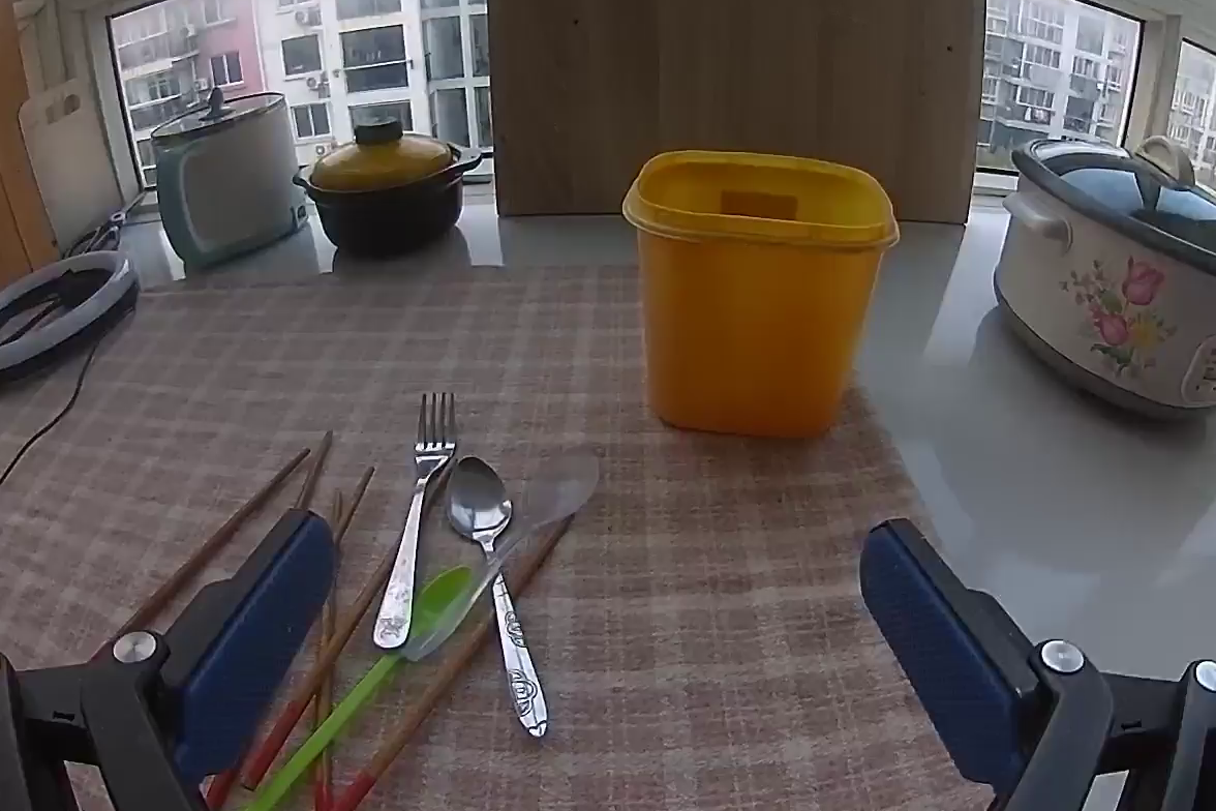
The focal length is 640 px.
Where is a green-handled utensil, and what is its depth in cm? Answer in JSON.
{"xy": [441, 593], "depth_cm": 28.0}
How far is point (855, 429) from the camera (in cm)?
37.7
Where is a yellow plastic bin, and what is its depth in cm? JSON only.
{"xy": [756, 251], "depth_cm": 30.1}
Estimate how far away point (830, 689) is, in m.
0.232
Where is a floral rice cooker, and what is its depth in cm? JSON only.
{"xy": [1130, 275], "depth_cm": 31.7}
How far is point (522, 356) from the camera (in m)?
0.456
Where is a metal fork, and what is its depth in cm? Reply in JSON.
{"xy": [434, 439], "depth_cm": 38.1}
